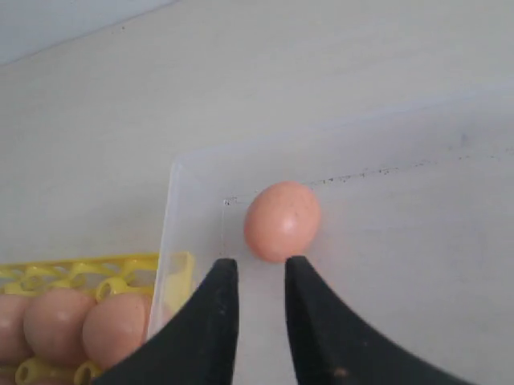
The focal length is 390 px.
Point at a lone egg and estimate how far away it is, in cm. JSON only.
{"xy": [281, 220], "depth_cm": 22.8}
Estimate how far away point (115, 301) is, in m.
0.211
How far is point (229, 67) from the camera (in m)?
0.363
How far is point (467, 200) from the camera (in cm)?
23.4
